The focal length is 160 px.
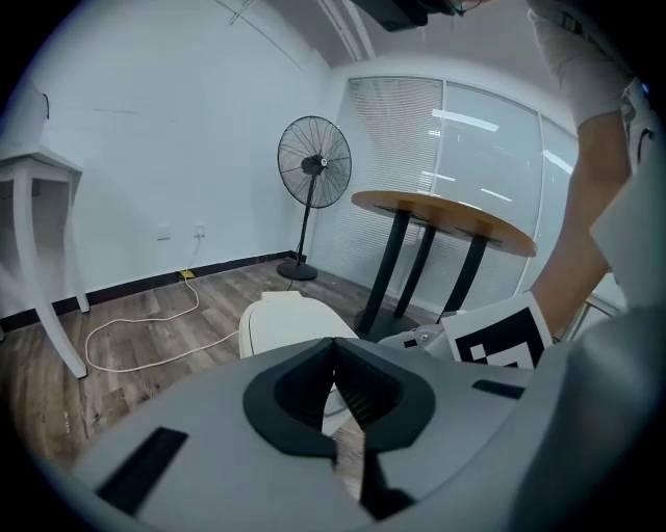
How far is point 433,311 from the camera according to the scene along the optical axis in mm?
1424

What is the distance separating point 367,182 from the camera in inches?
59.02

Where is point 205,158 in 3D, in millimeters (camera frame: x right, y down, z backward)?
(-911, -751, -798)

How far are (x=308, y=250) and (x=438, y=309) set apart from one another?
5.308 ft

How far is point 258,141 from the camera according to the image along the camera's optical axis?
110.0 cm

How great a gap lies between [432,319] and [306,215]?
1.556m

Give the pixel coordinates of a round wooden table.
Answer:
(442, 217)

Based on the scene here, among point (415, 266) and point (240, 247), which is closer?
point (415, 266)

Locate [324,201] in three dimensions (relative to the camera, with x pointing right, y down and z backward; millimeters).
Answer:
(-96, -596, -1415)

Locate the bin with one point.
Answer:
(286, 321)

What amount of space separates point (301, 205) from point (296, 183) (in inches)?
26.16

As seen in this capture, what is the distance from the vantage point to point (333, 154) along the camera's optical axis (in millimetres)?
1284

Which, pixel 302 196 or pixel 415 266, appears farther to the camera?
pixel 302 196

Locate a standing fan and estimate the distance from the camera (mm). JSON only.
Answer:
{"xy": [313, 167], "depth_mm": 1277}

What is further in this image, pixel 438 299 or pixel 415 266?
pixel 438 299

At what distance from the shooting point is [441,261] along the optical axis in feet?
4.340

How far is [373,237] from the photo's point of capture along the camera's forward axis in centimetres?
158.4

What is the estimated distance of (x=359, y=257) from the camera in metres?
1.683

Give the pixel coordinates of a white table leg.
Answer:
(29, 249)

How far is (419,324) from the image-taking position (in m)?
1.189

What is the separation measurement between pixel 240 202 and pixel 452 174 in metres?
1.932
